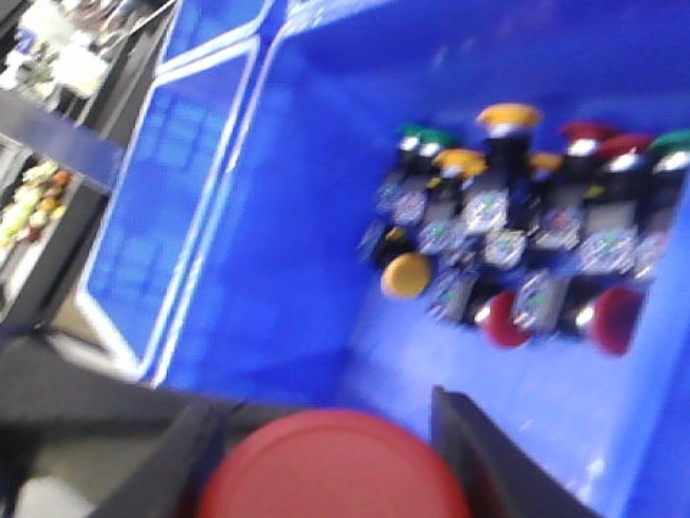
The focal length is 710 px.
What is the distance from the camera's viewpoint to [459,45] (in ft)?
1.483

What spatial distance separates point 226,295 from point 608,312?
303mm

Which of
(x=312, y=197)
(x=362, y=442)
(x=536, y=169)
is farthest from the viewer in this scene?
(x=312, y=197)

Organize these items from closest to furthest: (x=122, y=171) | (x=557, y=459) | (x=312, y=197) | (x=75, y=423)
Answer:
1. (x=75, y=423)
2. (x=557, y=459)
3. (x=312, y=197)
4. (x=122, y=171)

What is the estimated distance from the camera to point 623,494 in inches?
7.95

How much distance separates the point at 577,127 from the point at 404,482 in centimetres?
38.2

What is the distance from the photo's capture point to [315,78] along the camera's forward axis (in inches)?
23.01

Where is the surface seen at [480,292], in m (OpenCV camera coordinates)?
(0.092, 0.023, 0.485)

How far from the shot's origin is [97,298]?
3.018 feet

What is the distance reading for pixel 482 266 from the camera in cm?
49.3

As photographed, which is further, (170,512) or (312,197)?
(312,197)

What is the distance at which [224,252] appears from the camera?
22.47 inches

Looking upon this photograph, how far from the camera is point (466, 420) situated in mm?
101

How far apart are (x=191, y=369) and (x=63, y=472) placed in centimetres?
41.6

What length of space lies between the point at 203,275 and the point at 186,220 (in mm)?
435

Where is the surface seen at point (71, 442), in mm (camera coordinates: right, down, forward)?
(-62, 41, 159)

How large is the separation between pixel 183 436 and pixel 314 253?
510 mm

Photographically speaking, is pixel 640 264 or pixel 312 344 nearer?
pixel 640 264

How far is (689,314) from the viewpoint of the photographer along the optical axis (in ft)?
0.669

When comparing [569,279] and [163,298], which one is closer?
[569,279]

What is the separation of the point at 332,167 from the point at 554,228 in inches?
8.74

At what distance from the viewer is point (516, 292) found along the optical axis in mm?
462

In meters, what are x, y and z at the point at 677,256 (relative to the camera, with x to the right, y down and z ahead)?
(0.097, -0.001, 0.213)
